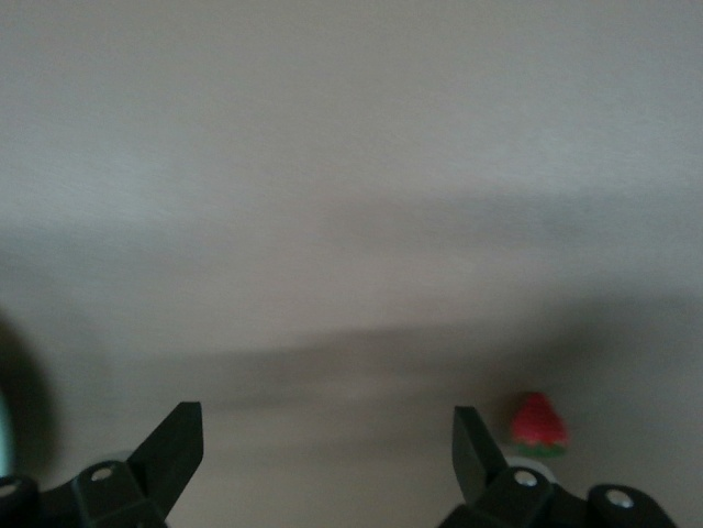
**How far is it from pixel (75, 349) over to pixel (338, 327) in m?**
From pixel (75, 349) to pixel (338, 327) it is 0.150 m.

**Distance of pixel (338, 327) from the lens in m?**
Pixel (338, 327) lies at roughly 0.248 m from the camera.

**Judge whether pixel (632, 220) lies more than 0.1 m away from the camera. Yes or no?**
Yes

**please estimate depth for pixel (668, 392)
Report lengths in m.**
From where the picture was taken, pixel (668, 392) is about 0.268 m away.

**Give me the depth of pixel (18, 333). Report lengths in m.**
From the lens, pixel (18, 333) is about 0.236 m away.

